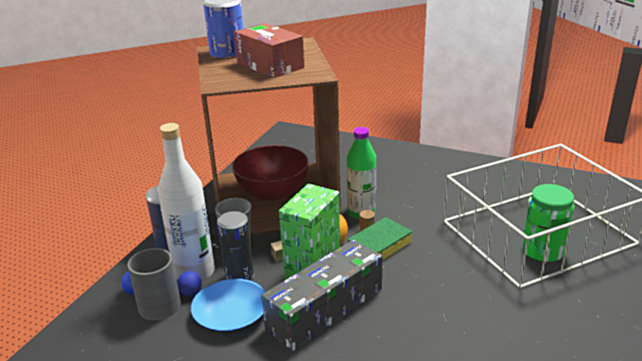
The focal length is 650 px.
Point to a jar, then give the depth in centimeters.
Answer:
(546, 216), 116.3 centimeters

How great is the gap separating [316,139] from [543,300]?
25.30 inches

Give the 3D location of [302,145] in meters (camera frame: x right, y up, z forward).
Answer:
(-0.049, 0.091, 1.671)

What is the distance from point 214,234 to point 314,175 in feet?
0.997

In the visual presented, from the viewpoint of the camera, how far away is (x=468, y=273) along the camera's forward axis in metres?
1.194

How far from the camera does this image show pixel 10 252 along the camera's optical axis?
2.383 m

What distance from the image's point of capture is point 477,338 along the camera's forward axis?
1.048 meters

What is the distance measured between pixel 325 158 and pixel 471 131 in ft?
3.843

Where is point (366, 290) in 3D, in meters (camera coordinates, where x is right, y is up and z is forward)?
(0.080, -0.194, 1.130)

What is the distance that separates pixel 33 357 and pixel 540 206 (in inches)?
35.61

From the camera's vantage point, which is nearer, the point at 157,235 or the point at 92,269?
the point at 157,235

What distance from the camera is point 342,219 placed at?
125.8 cm

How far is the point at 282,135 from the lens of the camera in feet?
5.651

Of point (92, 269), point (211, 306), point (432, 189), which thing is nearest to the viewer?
point (211, 306)

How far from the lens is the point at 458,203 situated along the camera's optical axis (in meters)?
1.404

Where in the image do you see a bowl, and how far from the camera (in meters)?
[270, 169], 1.504 meters

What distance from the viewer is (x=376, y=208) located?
1.399 metres

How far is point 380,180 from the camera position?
150.3 centimetres

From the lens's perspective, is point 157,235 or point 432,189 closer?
point 157,235

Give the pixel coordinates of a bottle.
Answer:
(183,210)

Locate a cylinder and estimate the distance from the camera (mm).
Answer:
(366, 219), 1294 mm
